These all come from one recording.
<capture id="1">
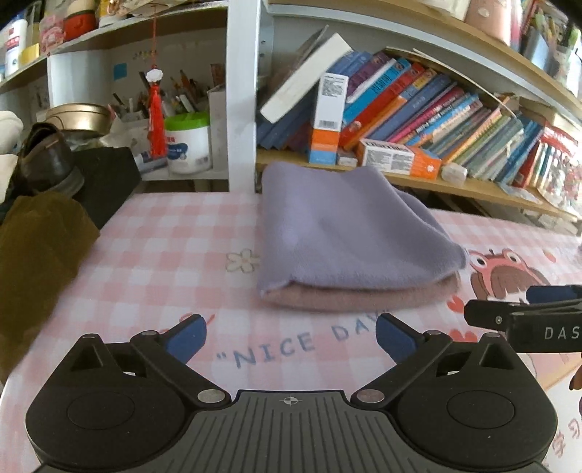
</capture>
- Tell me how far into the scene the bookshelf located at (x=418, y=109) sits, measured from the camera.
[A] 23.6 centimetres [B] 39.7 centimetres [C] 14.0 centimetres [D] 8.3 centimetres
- B
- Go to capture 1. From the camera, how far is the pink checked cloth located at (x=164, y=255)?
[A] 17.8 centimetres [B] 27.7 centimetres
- B
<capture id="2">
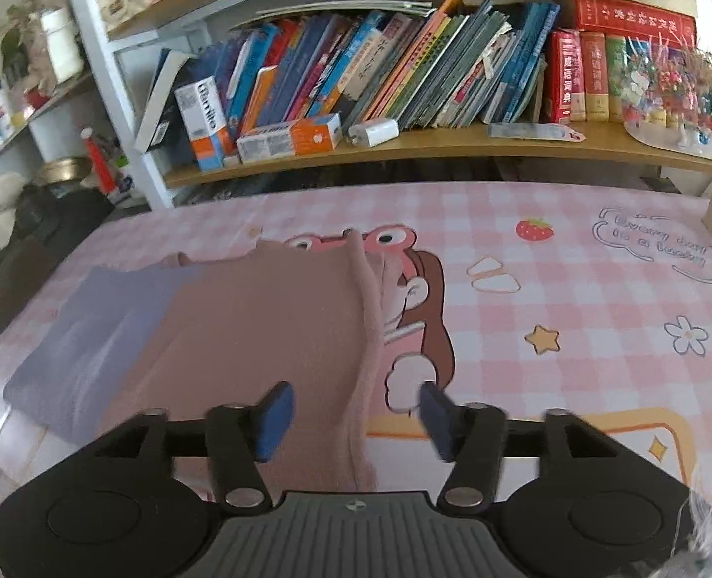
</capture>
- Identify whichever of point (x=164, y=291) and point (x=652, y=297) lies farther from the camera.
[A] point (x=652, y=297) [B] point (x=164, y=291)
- B
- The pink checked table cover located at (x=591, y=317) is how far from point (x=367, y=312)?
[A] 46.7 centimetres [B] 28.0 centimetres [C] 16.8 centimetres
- C
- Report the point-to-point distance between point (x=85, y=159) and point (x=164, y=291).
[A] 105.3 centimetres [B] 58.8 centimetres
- B
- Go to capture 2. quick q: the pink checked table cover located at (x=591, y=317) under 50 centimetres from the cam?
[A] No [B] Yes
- B
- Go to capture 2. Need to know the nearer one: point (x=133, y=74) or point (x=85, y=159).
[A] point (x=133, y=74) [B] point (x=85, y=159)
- A
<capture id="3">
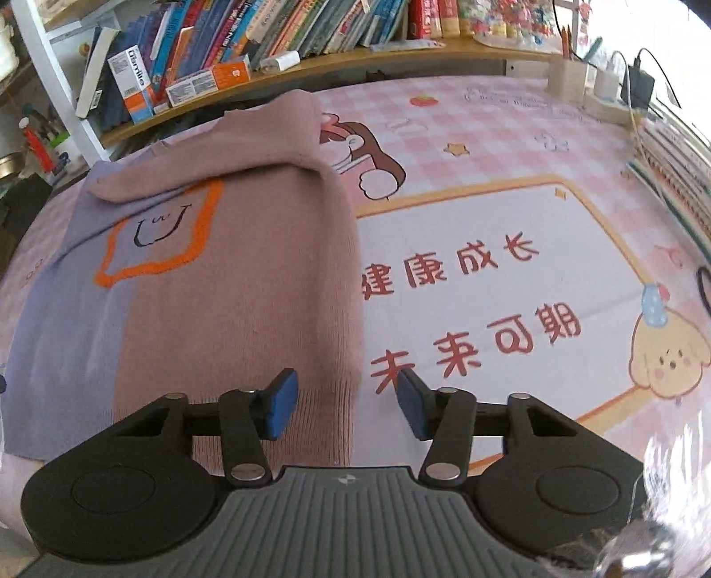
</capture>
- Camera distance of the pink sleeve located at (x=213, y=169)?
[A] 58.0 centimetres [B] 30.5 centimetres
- B
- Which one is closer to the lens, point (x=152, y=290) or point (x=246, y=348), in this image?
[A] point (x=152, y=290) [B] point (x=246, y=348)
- B
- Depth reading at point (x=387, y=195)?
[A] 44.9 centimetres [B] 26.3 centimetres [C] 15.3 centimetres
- B
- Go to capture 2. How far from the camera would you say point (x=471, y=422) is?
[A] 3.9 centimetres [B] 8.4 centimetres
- B
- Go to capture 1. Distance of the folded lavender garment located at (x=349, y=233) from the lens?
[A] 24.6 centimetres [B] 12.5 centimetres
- A
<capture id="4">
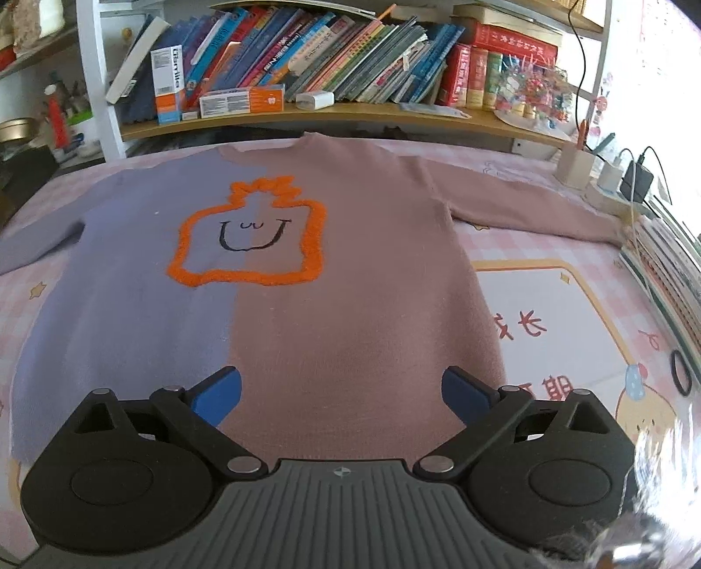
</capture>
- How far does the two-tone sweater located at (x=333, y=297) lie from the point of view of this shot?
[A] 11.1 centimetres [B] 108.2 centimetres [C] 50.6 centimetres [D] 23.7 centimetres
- D
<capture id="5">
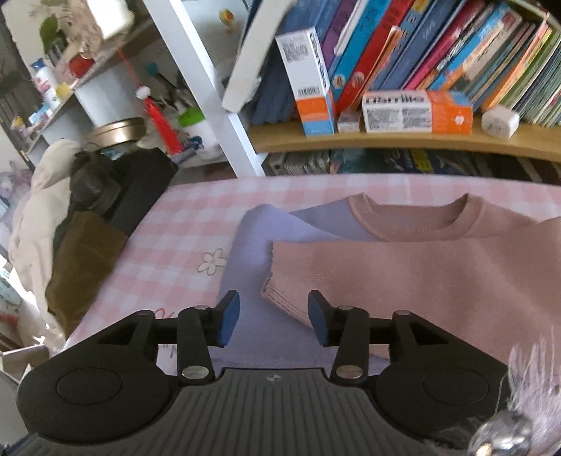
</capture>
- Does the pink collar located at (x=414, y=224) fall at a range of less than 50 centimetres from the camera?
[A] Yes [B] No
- A
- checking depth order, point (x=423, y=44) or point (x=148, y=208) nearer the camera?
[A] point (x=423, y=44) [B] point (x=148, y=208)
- A
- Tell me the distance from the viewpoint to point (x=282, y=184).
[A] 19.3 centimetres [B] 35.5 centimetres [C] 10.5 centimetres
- B
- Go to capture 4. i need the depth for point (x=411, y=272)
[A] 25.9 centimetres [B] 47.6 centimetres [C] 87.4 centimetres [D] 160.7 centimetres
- A
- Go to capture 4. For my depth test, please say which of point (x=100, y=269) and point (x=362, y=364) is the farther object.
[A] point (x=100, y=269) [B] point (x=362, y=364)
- A
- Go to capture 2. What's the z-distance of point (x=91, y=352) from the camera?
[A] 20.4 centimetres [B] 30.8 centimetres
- B
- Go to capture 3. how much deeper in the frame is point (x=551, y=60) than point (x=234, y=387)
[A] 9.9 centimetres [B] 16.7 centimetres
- B
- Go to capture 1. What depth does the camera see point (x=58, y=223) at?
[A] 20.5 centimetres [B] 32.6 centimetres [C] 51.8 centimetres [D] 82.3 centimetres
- A
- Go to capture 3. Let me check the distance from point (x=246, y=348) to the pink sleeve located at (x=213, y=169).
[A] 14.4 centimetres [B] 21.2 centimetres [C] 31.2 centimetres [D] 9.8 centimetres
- B
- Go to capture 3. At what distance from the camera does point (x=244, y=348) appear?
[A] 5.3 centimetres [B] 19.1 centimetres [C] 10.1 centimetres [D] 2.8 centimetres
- B
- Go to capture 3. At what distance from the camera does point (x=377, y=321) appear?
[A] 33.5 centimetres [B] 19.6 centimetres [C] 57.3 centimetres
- B
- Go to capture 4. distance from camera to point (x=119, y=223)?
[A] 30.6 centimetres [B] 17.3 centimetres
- A
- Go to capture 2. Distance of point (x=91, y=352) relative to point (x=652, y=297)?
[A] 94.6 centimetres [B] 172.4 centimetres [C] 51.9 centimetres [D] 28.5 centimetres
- C
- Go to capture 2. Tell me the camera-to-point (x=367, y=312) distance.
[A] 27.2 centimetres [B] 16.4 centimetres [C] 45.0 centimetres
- A
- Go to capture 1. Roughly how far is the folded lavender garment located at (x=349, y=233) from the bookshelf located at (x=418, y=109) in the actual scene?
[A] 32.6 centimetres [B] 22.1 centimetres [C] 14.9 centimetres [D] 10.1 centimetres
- A
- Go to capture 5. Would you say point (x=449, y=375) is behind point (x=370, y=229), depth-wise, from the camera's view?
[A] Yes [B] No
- B
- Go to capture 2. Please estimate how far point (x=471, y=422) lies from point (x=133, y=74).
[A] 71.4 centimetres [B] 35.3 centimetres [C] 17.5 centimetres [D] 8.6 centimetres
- A
